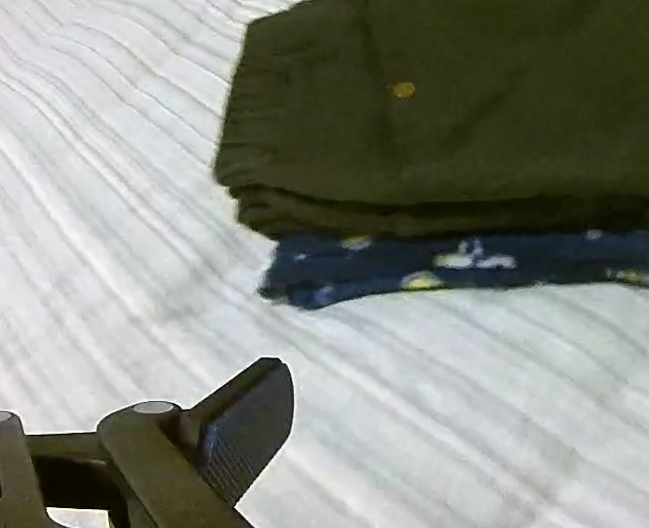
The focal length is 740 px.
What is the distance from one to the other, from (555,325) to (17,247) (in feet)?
1.696

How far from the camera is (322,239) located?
0.485 m

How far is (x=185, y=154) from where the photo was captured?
66.7cm

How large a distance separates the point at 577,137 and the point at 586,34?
0.089 m

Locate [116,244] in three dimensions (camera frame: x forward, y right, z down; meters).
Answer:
(0.633, -0.184, -0.014)

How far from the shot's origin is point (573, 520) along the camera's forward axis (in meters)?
0.364

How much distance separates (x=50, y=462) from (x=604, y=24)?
46.0cm

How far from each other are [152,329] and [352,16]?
279 mm

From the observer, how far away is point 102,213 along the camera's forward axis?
0.665 m

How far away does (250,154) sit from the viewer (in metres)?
0.469

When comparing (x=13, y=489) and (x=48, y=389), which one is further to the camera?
(x=48, y=389)

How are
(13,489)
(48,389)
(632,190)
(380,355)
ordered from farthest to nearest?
(48,389)
(380,355)
(632,190)
(13,489)

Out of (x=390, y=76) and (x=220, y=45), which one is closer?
(x=390, y=76)

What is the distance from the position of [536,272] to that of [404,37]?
0.598ft

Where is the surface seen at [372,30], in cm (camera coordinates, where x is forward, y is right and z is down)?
(49.2, 3.0, -16.1)

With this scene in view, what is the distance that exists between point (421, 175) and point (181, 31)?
48.0cm

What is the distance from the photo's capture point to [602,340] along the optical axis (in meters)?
0.410

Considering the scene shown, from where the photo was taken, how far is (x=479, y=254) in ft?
1.457

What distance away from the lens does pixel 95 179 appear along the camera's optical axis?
2.295ft

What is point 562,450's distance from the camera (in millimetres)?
386

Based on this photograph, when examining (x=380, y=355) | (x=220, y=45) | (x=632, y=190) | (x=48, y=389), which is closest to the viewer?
(x=632, y=190)

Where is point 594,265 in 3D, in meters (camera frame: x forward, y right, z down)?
(0.421, 0.161, 0.002)

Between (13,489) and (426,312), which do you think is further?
(426,312)
